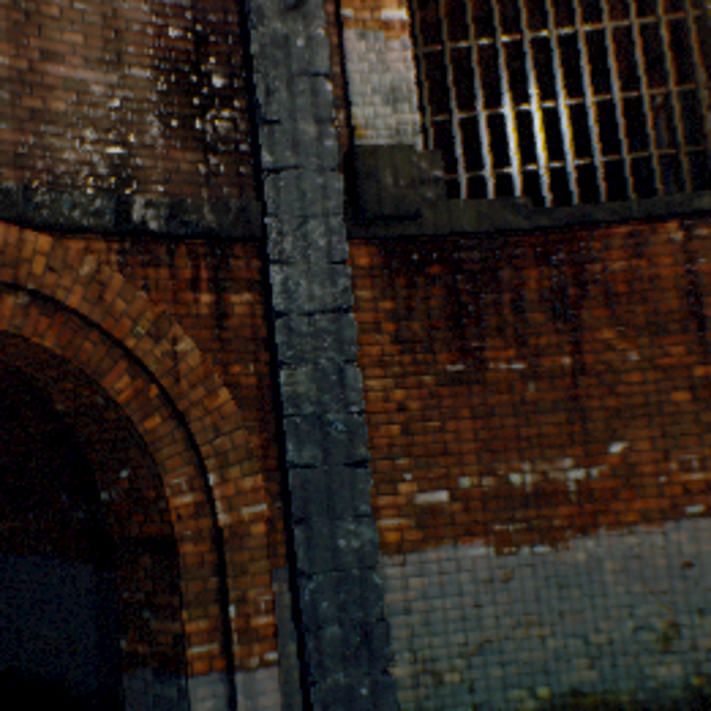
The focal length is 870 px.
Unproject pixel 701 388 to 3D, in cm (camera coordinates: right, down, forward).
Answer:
(266, 27, 759)

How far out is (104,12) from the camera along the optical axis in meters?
6.41

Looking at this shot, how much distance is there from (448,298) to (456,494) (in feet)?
5.20

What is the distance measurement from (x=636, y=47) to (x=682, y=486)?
5635 millimetres

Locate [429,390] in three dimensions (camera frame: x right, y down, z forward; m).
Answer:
(0.53, 0.29, 7.22)

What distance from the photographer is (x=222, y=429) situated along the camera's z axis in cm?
628

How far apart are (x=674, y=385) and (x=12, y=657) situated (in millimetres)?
7267

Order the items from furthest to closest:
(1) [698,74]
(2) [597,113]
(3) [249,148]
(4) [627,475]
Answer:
1. (2) [597,113]
2. (1) [698,74]
3. (4) [627,475]
4. (3) [249,148]

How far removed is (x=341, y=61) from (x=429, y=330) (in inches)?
92.4

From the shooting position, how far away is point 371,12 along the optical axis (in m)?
7.42

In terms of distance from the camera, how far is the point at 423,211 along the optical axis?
24.0 feet

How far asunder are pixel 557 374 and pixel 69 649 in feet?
17.6

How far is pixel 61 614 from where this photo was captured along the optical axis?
8.51m

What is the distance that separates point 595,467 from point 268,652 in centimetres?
304

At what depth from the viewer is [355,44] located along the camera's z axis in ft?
24.0

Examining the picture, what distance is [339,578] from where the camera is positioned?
6.50 metres

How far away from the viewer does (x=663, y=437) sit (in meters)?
7.53

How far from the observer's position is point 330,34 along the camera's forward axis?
24.2 feet

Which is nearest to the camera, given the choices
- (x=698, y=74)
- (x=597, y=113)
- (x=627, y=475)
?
(x=627, y=475)

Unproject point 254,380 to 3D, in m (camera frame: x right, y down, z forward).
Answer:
(-0.81, 0.19, 6.63)

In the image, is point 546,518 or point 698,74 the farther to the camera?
point 698,74

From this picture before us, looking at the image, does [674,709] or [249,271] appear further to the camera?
[674,709]
